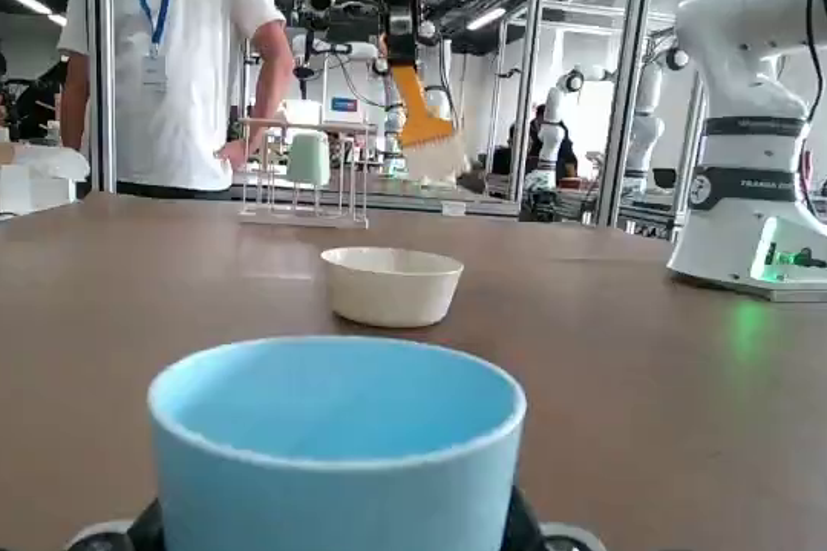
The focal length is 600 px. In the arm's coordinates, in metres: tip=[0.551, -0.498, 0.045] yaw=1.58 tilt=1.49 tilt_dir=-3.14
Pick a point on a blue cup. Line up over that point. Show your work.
Blue cup: pixel (336, 472)
Spot straight below the gripper: (349, 478)
Offset right in the image ≈ 0.000 m
Offset up in the image ≈ -0.066 m
Image right, in the arm's axes = (cos(yaw), sin(yaw)) = (cos(1.58), sin(1.58)) = (-0.009, 1.000)
Image up, in the arm's axes = (-sin(yaw), cos(yaw)) = (-1.000, -0.009)
Move = offset right × image right + offset up × image up = 0.000 × (-0.009, 1.000) + (-0.066) × (-1.000, -0.009) = (0.066, 0.001) m
New position = tip + move = (0.551, -0.498) + (0.066, 0.001) = (0.617, -0.497) m
Length of the move = √(0.066² + 0.001²) = 0.066 m
Already lined up (within 0.02 m)? 0.066 ≥ 0.02, so no
